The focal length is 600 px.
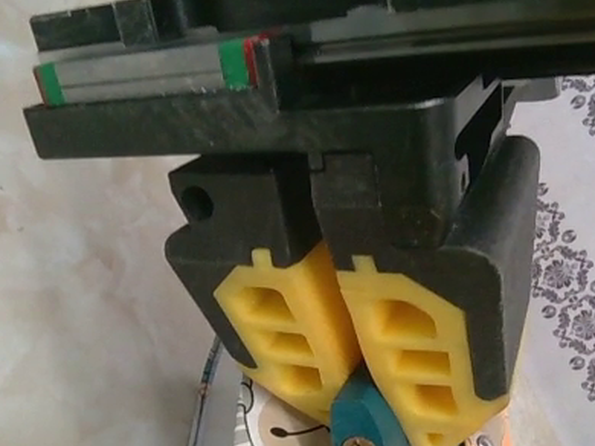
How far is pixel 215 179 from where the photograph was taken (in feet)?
0.32

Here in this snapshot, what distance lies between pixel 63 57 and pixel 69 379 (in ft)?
0.56

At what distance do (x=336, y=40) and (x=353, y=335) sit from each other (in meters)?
0.06

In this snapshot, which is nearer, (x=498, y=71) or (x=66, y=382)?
(x=498, y=71)

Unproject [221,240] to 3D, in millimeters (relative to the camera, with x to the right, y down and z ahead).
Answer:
(-13, 3, 101)

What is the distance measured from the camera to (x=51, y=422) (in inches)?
8.69

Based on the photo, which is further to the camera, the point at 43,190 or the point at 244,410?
the point at 43,190

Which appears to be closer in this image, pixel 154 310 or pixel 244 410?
pixel 244 410

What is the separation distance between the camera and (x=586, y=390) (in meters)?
0.59

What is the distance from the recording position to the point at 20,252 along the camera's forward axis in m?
0.26

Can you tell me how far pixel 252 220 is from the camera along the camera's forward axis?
3.82 inches

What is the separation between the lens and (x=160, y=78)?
0.09 m

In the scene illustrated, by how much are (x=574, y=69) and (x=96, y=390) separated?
21.7 cm

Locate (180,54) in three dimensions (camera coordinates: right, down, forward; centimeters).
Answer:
(-1.6, -2.3, 8.6)

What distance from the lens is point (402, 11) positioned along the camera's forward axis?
7.2cm

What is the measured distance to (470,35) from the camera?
2.81 inches

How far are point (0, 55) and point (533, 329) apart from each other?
21.54 inches

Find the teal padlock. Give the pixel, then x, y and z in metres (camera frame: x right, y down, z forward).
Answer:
[371, 423], at (0.014, 0.039, 0.112)
